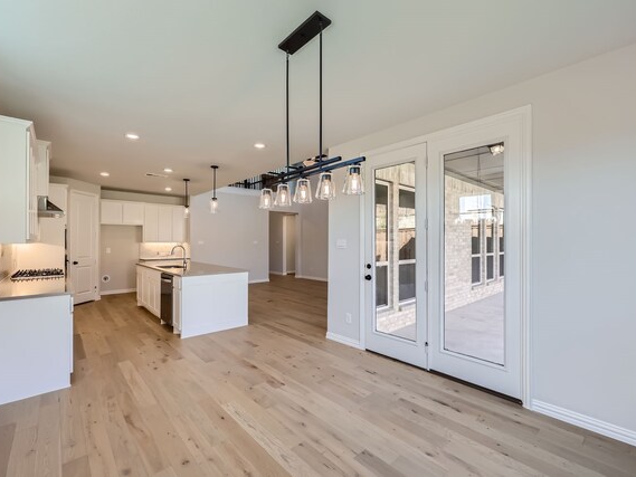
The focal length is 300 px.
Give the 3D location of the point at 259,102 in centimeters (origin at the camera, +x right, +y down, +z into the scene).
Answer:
(-54, -126, 275)

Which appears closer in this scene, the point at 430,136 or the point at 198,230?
the point at 430,136

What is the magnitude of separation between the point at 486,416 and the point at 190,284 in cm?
365

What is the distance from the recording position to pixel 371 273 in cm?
362

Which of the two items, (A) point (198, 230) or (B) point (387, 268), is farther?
(A) point (198, 230)

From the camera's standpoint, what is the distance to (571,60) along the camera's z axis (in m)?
2.21

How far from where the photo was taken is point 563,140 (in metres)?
2.33

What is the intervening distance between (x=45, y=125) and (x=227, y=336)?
10.8ft

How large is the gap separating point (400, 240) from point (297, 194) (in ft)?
5.20

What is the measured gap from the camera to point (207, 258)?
813 centimetres

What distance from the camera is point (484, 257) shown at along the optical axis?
2.83 metres

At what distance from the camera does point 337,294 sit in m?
4.00

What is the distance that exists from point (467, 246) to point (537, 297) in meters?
0.69

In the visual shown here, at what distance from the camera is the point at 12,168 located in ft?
7.86

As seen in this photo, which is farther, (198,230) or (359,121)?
(198,230)

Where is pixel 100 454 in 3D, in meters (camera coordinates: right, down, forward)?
(-1.40, 1.39, 1.87)

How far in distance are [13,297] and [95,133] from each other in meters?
2.00

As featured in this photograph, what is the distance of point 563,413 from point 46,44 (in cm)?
445

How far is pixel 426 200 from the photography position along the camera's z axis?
10.2 feet

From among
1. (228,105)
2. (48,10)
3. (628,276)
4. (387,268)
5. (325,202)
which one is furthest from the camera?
(325,202)

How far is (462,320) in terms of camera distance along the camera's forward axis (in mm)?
2962

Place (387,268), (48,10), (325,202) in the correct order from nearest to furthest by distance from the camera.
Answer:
1. (48,10)
2. (387,268)
3. (325,202)

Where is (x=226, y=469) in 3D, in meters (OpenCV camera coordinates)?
(-0.55, 1.38, 1.77)
